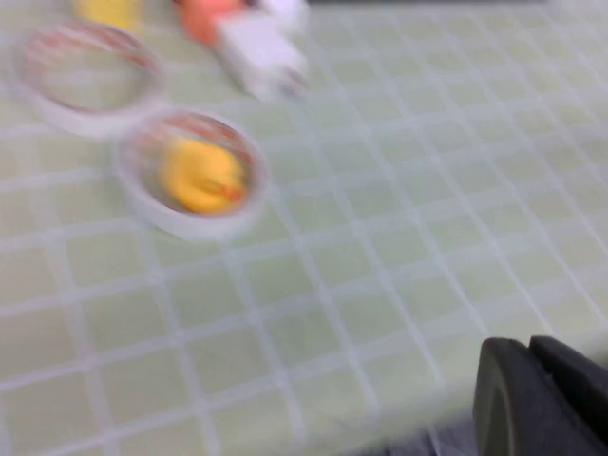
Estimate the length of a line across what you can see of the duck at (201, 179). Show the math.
True span ≈ 4.3 cm
Edges: (191, 210), (213, 144)
Span in the image = √((213 - 191)² + (210 - 144)²) = 70 px
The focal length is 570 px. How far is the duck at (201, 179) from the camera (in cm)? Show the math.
Depth = focal length × true span / span in the image = 570 × 4.3 / 70 = 35.0 cm
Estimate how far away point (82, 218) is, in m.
0.35
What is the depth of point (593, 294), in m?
0.42
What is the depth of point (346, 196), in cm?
40.9
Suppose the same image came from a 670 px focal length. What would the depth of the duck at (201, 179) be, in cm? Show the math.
Depth = focal length × true span / span in the image = 670 × 4.3 / 70 = 41.2 cm
